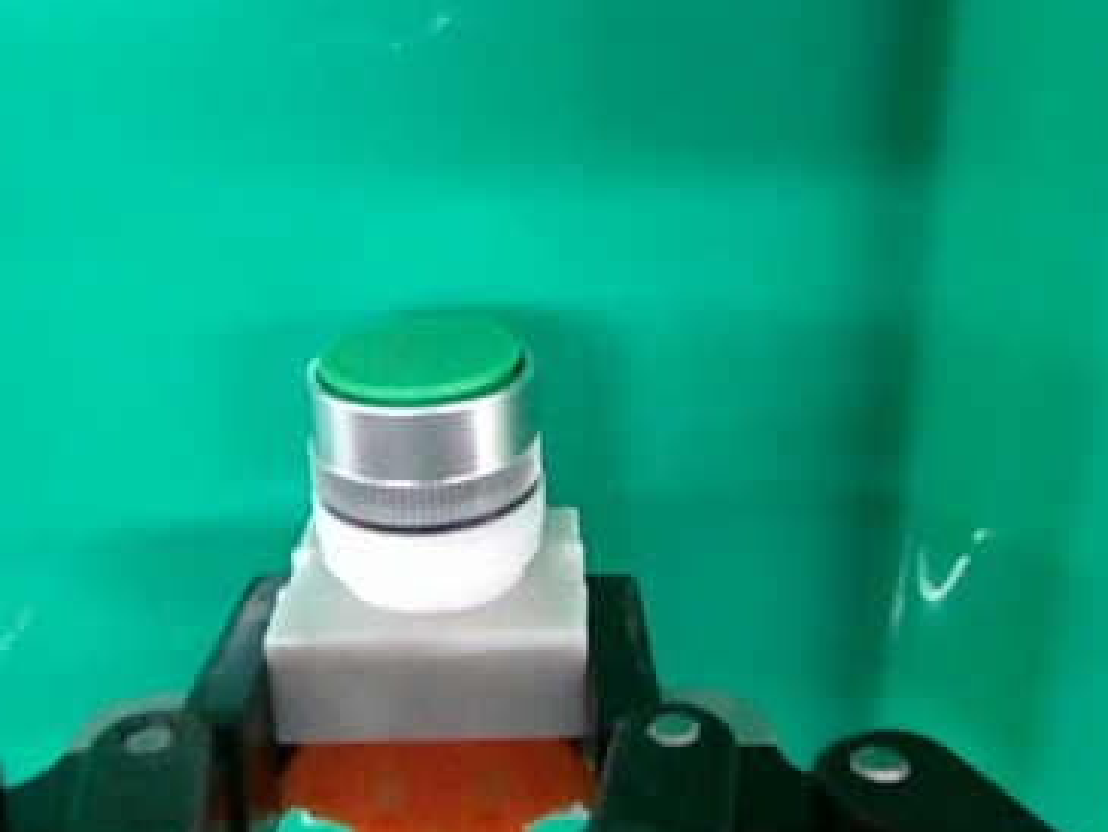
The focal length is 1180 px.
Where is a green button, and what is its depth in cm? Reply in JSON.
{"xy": [411, 359], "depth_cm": 14.0}
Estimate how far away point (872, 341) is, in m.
0.157
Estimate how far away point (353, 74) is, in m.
0.148
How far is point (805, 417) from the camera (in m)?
0.162
